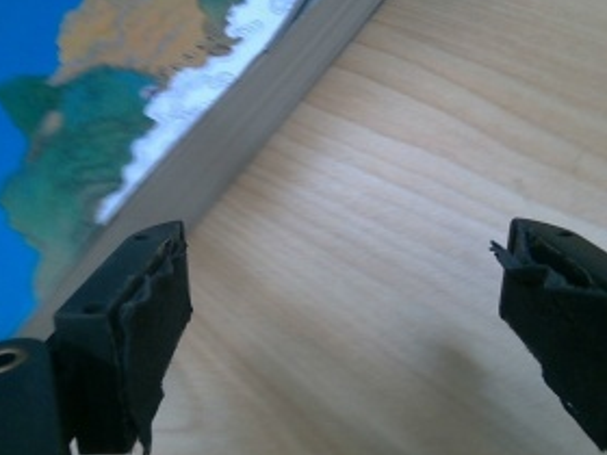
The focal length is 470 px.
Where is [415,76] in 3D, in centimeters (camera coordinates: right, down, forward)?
(3.8, -5.1, 15.7)

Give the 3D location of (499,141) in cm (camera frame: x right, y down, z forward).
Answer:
(6.0, -2.6, 14.3)

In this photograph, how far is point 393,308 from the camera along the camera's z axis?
0.123 metres

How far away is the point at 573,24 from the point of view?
6.37 inches

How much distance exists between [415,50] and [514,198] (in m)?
0.064

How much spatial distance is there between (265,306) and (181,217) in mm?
33

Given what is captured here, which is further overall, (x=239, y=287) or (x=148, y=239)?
(x=239, y=287)

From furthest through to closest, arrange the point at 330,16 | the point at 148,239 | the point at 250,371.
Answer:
the point at 330,16
the point at 250,371
the point at 148,239

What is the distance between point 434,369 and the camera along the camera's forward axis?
0.378ft

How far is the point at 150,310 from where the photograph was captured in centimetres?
7.4

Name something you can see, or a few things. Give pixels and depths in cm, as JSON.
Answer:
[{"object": "book", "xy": [172, 94], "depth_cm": 11.6}]

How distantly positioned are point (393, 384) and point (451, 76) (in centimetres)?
10.1

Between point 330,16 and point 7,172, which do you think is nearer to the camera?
point 7,172

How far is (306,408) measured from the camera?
11.4 centimetres

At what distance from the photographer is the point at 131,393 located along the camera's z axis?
6.6 cm

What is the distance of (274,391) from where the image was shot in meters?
0.116

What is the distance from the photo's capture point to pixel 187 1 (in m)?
0.131

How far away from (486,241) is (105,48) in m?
0.117
